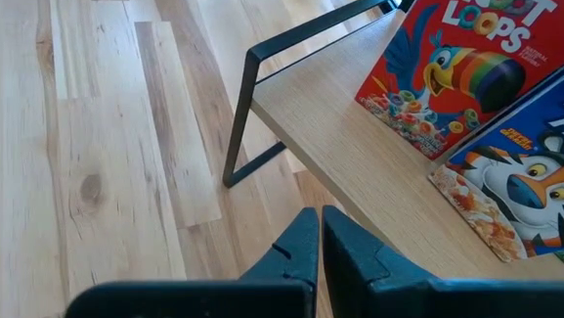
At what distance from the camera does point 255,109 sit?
0.21 metres

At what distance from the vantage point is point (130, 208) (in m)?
0.30

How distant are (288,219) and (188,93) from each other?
18.9 centimetres

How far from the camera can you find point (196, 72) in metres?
0.40

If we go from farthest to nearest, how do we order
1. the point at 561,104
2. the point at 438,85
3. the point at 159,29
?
1. the point at 159,29
2. the point at 438,85
3. the point at 561,104

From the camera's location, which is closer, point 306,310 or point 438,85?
point 306,310

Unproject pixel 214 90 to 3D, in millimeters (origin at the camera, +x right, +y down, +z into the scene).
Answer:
(-82, -83, 391)

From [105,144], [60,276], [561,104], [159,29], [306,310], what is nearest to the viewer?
[306,310]

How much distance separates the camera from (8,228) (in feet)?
0.88

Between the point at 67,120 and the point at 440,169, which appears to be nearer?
the point at 440,169

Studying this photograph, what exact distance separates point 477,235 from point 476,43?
119 millimetres

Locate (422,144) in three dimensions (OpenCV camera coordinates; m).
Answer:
(0.097, -0.010, 0.216)

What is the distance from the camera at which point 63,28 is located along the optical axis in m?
0.38

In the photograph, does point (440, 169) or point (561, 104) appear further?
point (440, 169)

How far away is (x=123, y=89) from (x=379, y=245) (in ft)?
1.19

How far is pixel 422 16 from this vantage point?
6.50 inches

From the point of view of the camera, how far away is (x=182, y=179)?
326mm

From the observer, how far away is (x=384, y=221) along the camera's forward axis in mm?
189

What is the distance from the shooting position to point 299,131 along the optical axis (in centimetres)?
20.6

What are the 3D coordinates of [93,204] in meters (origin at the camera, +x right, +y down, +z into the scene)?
(-0.173, 0.042, 0.293)

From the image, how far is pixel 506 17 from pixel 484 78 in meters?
0.03

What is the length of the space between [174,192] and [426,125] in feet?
0.78

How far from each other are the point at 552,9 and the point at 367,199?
12.5 cm
